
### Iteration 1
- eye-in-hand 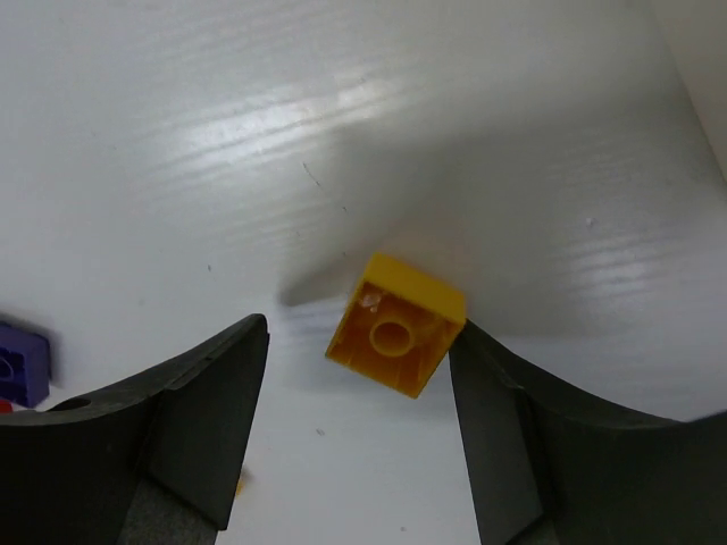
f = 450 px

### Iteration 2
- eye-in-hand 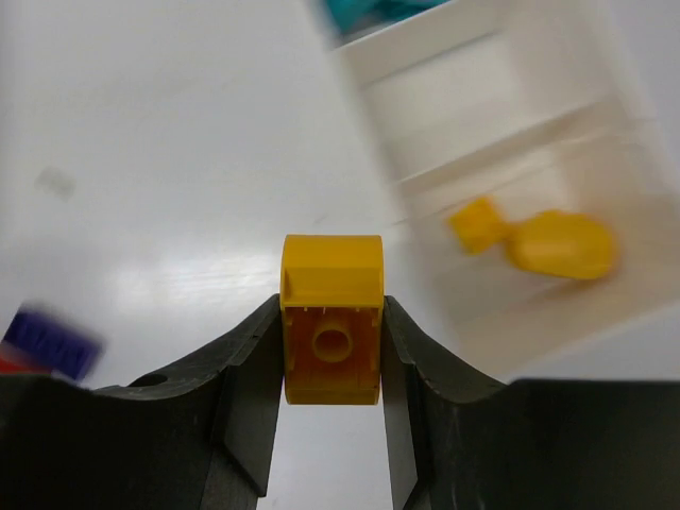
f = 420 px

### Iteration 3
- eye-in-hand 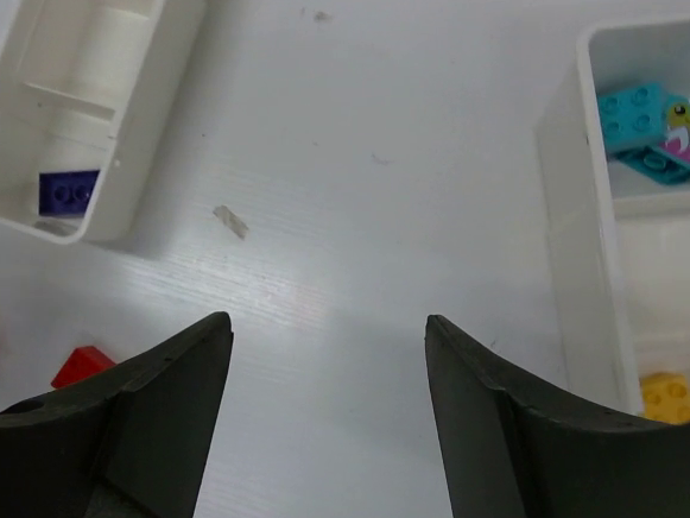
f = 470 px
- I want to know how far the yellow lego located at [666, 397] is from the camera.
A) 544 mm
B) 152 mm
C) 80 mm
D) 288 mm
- D
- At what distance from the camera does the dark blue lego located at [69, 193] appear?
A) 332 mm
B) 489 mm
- A
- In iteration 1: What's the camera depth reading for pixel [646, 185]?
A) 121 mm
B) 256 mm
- A
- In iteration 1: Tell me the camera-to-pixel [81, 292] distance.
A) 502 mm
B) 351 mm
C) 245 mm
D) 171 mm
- D
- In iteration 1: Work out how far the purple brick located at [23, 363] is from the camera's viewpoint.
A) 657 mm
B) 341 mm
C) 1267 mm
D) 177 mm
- D
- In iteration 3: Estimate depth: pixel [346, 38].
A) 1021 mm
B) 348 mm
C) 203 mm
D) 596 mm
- B
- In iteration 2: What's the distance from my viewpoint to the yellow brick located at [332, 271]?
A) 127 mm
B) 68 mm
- A
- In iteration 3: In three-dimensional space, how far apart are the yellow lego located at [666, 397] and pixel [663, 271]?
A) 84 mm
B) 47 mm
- A
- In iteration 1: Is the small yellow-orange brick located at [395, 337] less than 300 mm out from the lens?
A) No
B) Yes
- B
